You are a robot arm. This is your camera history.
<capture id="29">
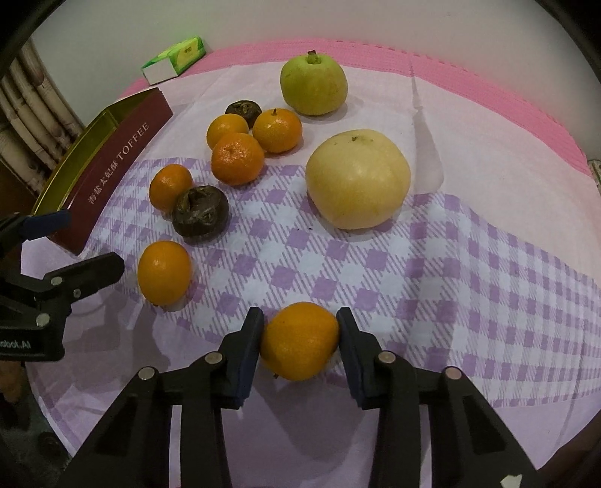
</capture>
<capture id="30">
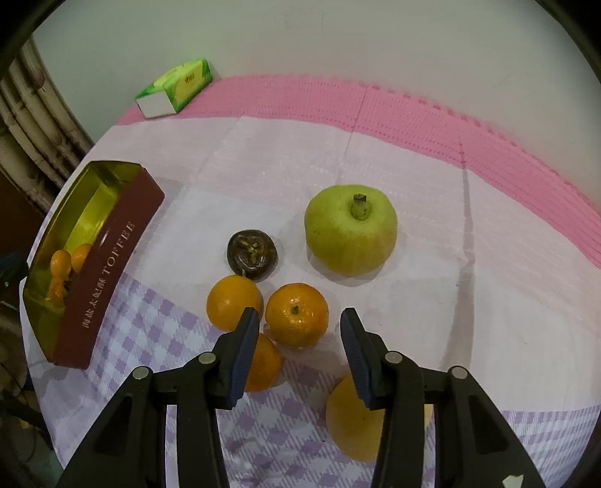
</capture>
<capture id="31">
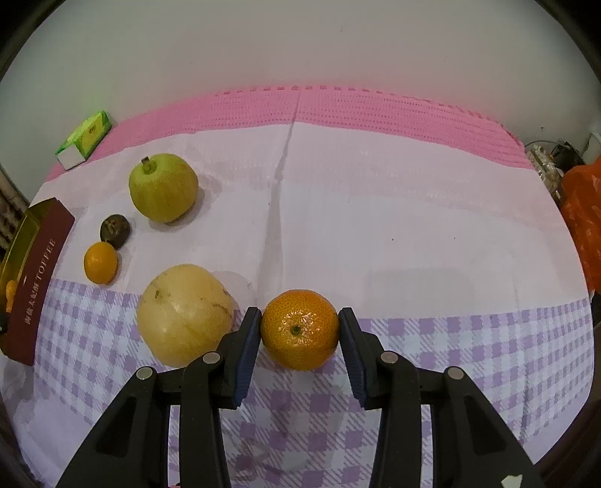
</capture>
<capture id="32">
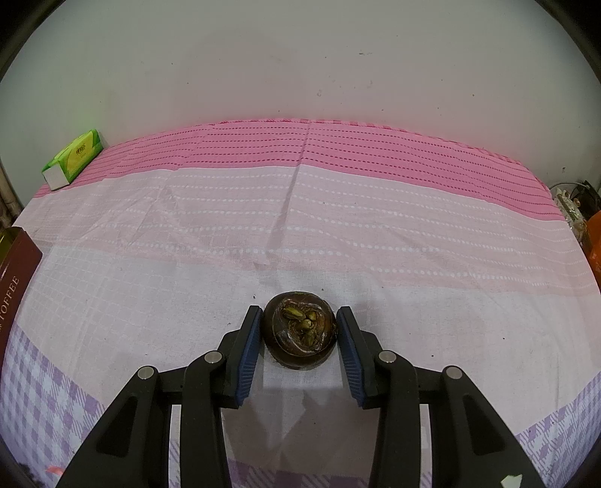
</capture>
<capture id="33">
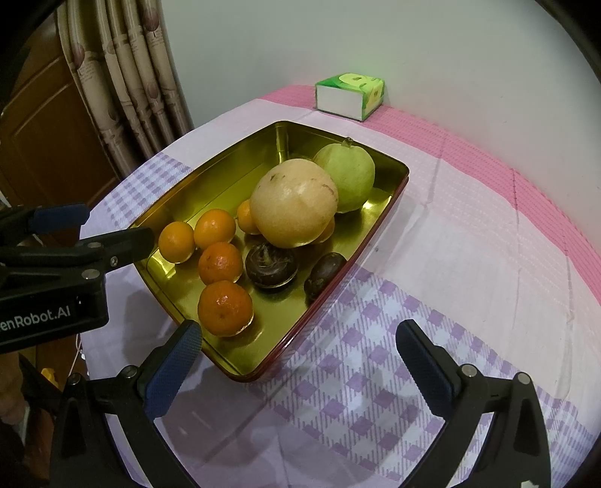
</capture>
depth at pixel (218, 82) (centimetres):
62.4
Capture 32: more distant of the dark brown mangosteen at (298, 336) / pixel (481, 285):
pixel (481, 285)
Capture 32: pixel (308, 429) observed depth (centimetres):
8.6
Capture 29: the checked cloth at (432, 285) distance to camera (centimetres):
11.8
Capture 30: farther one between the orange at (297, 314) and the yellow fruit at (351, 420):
orange
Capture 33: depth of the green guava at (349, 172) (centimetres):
18.6
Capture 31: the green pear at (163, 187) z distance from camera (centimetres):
15.9
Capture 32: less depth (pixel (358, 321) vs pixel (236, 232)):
pixel (358, 321)
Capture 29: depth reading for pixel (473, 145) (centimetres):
17.3
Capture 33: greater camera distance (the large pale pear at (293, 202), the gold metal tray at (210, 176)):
gold metal tray
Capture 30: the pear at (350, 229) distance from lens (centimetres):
12.6
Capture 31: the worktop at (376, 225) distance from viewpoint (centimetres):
19.0
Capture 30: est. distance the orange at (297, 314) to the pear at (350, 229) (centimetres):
5.8
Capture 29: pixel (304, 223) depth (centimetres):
15.0
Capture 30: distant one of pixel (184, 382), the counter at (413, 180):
counter at (413, 180)
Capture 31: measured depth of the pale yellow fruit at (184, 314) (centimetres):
11.0
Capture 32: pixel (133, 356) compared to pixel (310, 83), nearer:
pixel (133, 356)
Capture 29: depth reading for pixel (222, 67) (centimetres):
30.4
